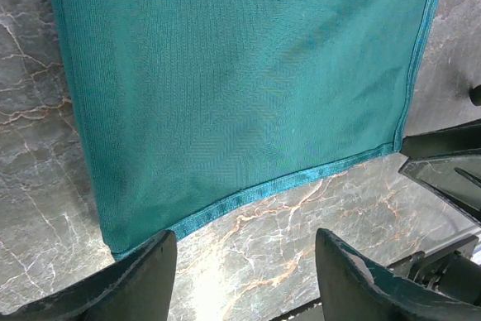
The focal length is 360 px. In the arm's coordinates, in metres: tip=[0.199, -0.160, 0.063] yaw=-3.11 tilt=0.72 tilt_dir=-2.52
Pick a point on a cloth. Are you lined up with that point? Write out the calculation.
Cloth: pixel (241, 88)
Where the gripper would land if it went straight down: (186, 187)
Error right in the image ≈ 0.036 m
Error up in the image ≈ 0.046 m
Image right, in the arm's axes = (cos(yaw), sin(yaw)) = (cos(-3.11), sin(-3.11)) = (-1.000, -0.032)
Image up, in the arm's axes = (-sin(yaw), cos(yaw)) = (0.032, -1.000)
Move = error right × image right + error up × image up = 0.036 × (-1.000, -0.032) + 0.046 × (0.032, -1.000) = (-0.035, -0.047) m
Target = tip + move = (0.199, -0.160) + (-0.035, -0.047) = (0.164, -0.207) m
Distance to move = √((-0.035)² + (-0.047)²) = 0.059 m
Lined up (within 0.02 m)? 0.059 ≥ 0.02, so no
